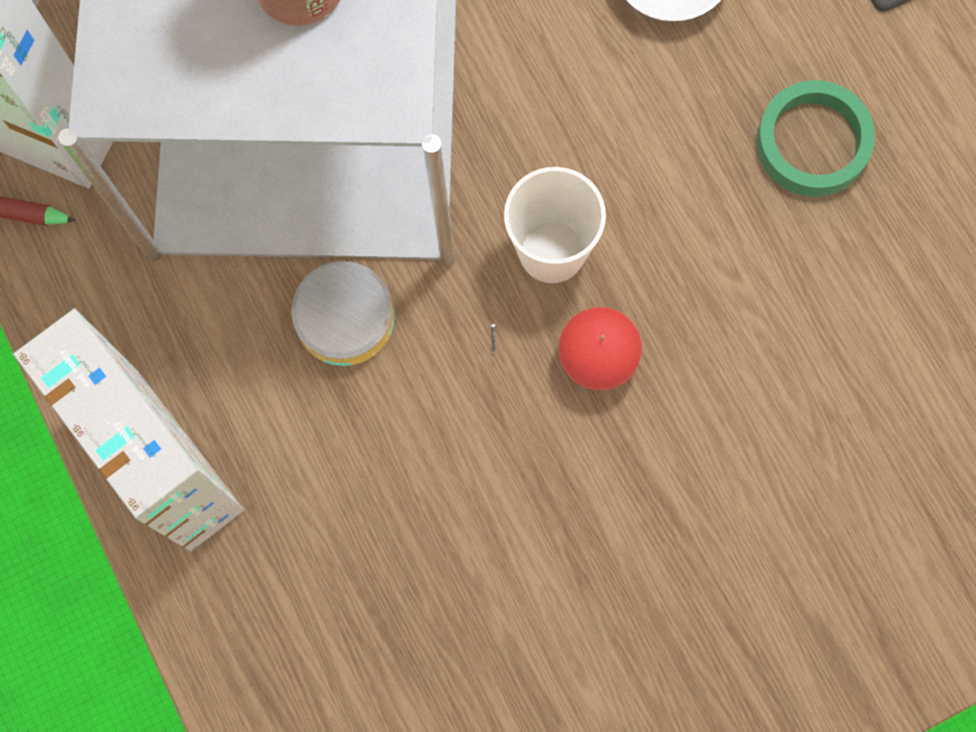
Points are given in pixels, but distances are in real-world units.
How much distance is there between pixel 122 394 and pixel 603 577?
42.7 cm

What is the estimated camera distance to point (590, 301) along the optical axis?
1396 millimetres

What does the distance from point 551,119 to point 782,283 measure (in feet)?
0.819

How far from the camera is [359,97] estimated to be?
44.99 inches

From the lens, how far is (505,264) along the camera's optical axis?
1405mm

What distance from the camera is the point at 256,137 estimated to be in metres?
1.137

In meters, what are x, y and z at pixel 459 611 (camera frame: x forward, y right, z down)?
(1.337, -0.023, 0.203)

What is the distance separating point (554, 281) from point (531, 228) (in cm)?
5.2

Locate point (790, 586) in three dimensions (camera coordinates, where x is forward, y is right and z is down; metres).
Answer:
(1.337, 0.251, 0.183)

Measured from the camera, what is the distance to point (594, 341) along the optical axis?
4.336 ft

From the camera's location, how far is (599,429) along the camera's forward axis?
1.370m

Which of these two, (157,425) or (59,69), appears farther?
(59,69)

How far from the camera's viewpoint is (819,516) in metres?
1.350

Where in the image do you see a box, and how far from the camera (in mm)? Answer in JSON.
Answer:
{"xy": [128, 432], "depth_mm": 1168}

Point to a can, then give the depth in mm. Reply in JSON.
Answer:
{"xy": [342, 313], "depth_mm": 1361}

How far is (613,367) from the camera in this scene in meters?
1.324

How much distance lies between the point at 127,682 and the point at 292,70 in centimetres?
102.1

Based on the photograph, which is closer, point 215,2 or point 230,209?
point 215,2

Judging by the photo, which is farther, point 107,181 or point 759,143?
point 759,143
